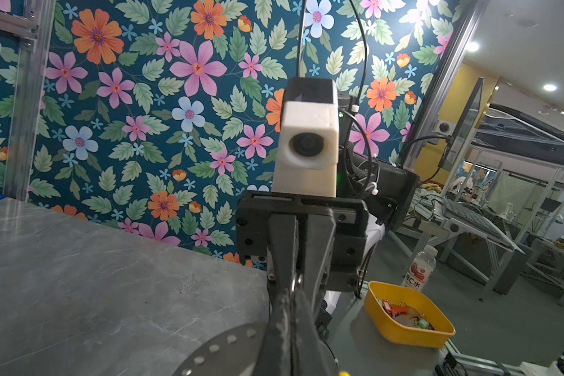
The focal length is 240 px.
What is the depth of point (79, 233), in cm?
59.2
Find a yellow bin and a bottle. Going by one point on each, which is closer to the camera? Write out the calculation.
Yellow bin: pixel (401, 334), depth ≈ 62.7 cm
Bottle: pixel (423, 265), depth ≈ 83.9 cm
Comparison: 62.7 < 83.9
Closer: yellow bin
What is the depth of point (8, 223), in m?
0.544
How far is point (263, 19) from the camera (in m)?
0.629
